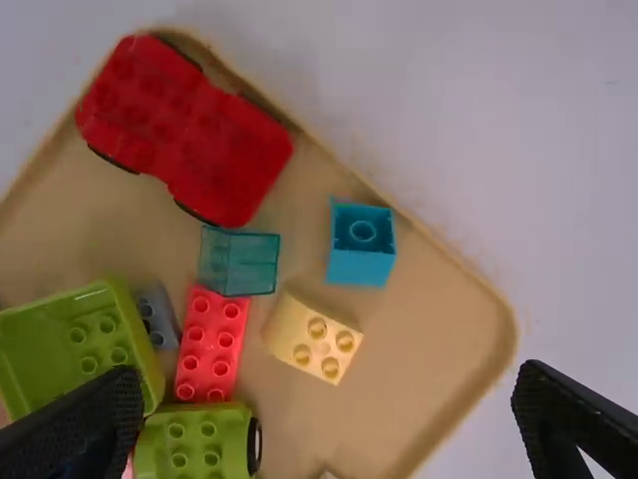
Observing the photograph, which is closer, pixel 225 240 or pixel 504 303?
pixel 225 240

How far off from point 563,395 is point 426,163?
0.163m

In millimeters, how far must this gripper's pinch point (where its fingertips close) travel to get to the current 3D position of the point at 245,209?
119

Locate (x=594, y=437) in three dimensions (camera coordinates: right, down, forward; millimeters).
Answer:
(47, 34, 68)

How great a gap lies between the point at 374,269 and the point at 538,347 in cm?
12.1

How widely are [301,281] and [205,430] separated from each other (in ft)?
0.300

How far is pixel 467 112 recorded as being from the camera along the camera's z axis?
0.219 metres

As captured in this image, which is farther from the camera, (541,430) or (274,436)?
(274,436)

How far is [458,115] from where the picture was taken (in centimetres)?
21.9

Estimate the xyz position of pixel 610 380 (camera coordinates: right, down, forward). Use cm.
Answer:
(17.5, 8.5, 23.9)

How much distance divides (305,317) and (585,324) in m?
0.172

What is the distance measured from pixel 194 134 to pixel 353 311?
0.413 ft

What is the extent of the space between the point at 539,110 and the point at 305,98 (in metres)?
0.134

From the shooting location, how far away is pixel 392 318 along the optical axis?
224mm

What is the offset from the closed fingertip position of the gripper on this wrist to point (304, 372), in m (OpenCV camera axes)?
(-0.014, 0.041, 0.131)

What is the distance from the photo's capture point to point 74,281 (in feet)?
0.705

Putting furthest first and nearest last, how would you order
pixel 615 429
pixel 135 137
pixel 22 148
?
pixel 22 148, pixel 135 137, pixel 615 429

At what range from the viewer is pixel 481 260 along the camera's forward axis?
0.227 metres

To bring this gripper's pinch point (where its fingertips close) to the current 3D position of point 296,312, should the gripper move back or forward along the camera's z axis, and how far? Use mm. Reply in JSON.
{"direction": "forward", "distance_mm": 109}

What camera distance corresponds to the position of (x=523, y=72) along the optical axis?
218 millimetres

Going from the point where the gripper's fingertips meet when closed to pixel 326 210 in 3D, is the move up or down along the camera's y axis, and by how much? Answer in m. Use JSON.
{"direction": "up", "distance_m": 0.053}

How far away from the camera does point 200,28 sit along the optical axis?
208 millimetres

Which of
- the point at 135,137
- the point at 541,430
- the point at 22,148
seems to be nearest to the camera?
the point at 541,430

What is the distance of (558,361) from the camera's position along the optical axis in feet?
0.774

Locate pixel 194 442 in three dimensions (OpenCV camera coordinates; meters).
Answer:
(-0.069, 0.103, 0.200)

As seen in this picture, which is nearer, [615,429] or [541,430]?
[615,429]

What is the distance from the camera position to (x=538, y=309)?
232 millimetres
